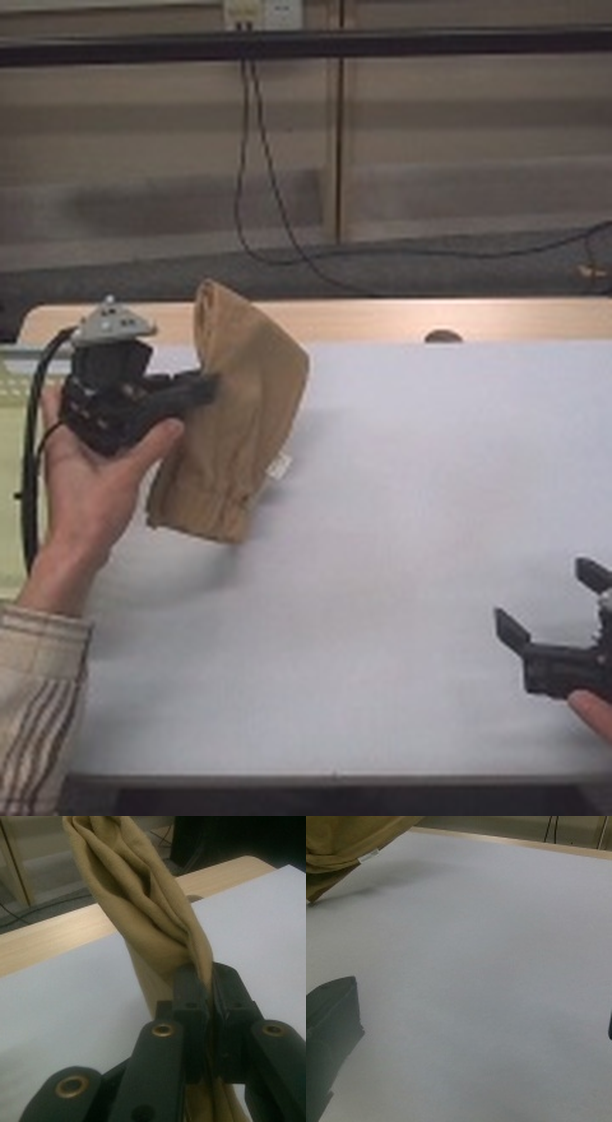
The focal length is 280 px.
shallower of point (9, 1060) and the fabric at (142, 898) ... the fabric at (142, 898)
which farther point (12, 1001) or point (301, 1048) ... point (12, 1001)
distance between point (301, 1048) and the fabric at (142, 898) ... 81 mm
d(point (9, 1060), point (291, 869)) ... 581 mm
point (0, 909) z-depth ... 1410 mm
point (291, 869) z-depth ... 547 mm
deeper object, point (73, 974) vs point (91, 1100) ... point (73, 974)
